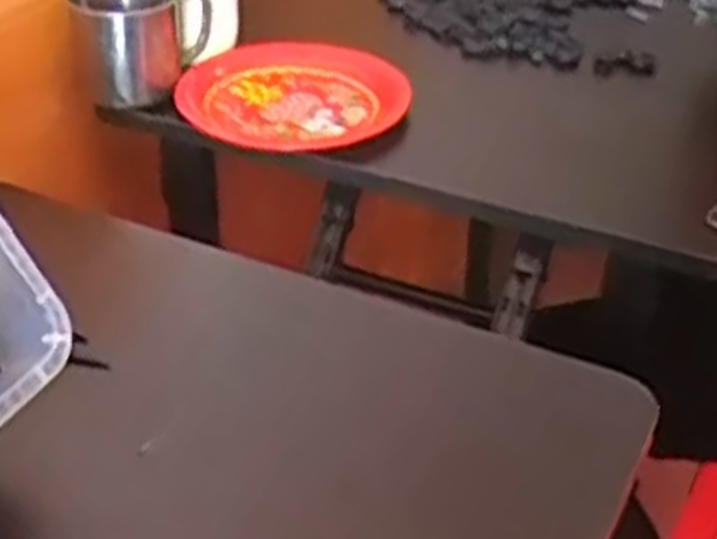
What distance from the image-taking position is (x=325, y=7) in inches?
39.25

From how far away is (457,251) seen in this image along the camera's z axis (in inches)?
57.45

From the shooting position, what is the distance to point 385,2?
1.015 m

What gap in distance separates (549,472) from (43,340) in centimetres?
29.0

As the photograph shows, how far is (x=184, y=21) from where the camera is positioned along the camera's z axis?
2.873 ft

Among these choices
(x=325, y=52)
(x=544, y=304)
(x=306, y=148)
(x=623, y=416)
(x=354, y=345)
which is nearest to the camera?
(x=623, y=416)

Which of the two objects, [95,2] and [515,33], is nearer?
[95,2]

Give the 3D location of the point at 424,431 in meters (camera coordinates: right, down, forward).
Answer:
(0.038, 0.094, 0.664)

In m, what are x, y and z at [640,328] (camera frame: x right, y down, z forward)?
(0.250, 0.052, 1.016)

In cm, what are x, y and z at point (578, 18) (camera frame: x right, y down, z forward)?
(19.2, -21.9, 100.5)

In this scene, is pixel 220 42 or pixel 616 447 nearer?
pixel 616 447

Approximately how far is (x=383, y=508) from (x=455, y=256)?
811mm

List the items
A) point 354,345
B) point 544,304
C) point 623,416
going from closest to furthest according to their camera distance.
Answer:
point 623,416 → point 354,345 → point 544,304

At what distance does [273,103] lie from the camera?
864mm

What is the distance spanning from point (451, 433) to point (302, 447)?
3.73 inches

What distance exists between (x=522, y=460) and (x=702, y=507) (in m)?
0.555

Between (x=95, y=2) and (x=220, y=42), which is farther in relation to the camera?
(x=220, y=42)

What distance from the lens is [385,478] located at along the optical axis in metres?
0.679

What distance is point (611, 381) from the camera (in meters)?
0.608

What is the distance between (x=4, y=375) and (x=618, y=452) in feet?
1.039

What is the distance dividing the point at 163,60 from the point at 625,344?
1.592 ft

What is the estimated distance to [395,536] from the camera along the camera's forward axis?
0.683m

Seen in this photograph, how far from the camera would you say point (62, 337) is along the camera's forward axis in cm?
51.3
